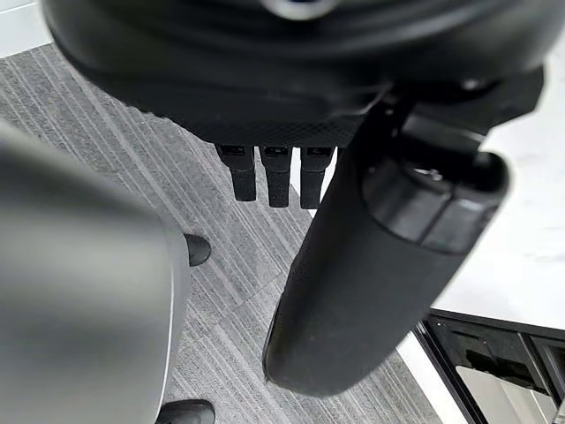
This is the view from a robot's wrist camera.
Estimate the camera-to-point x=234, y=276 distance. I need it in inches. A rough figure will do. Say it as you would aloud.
Twenty-three inches.
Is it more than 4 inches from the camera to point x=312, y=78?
No.
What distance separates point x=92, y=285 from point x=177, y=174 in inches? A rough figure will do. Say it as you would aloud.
Twenty inches.
